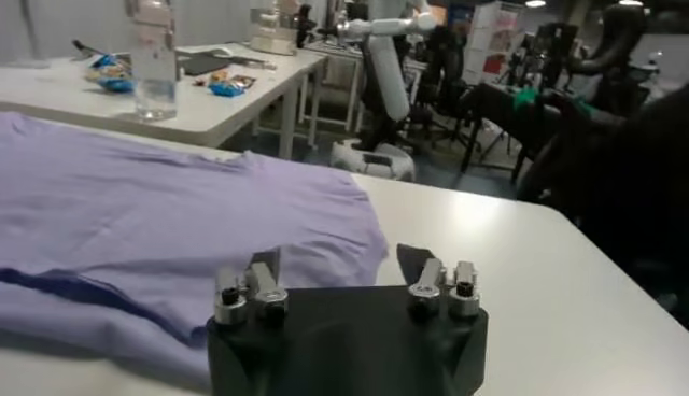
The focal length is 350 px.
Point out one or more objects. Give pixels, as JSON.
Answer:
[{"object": "shirt", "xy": [162, 204]}]

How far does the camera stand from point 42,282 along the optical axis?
0.274 meters

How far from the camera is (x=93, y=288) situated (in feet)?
0.914

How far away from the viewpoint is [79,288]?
0.909 feet

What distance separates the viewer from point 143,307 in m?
0.270

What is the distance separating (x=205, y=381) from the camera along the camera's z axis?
0.235 meters

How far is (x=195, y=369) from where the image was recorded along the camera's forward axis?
0.237m
